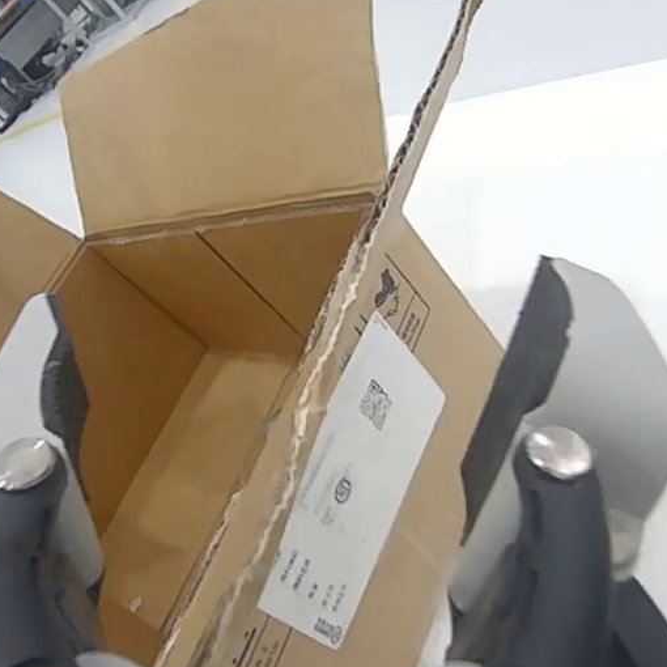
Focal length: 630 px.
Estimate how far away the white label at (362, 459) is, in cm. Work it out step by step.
Real span ≈ 12.7 cm
Edges: (292, 626), (409, 349)
Span in pixels = √((409 - 292)² + (626 - 349)²) = 301 px
Depth = focal length × real span / span in pixels = 630 × 12.7 / 301 = 26.6 cm
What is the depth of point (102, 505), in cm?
51.2
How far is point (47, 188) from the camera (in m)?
3.506
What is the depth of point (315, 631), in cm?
25.4
